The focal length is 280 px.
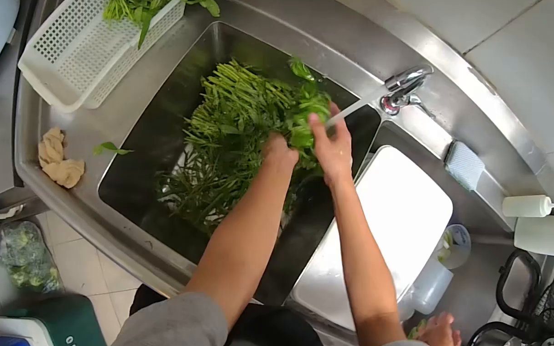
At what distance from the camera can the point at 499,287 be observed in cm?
50.8

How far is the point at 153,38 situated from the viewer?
0.473m

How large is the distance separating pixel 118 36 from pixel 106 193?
52.7cm

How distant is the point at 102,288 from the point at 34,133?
42.06 inches

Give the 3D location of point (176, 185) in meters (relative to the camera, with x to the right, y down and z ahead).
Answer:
(-0.303, 0.034, 0.813)

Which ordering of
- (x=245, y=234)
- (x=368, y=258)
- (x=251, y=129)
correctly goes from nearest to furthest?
(x=245, y=234) → (x=368, y=258) → (x=251, y=129)

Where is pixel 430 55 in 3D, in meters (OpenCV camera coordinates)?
(0.274, -0.212, 0.411)

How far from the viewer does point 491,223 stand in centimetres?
72.6

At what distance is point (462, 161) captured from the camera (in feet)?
1.700

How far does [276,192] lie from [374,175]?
238 mm

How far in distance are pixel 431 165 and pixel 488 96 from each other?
0.304 m

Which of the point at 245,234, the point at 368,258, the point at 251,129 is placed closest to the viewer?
the point at 245,234

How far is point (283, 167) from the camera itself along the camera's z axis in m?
0.435

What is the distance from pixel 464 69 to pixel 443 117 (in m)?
0.145

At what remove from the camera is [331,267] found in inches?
20.35

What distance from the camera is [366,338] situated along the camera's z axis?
0.316 metres

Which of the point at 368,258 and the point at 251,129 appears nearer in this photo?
the point at 368,258

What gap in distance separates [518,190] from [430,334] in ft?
1.480

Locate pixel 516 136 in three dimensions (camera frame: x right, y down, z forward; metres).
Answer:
(0.490, -0.084, 0.411)

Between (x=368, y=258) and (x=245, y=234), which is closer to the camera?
(x=245, y=234)

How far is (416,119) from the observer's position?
1.877 feet

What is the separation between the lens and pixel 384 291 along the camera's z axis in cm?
33.8
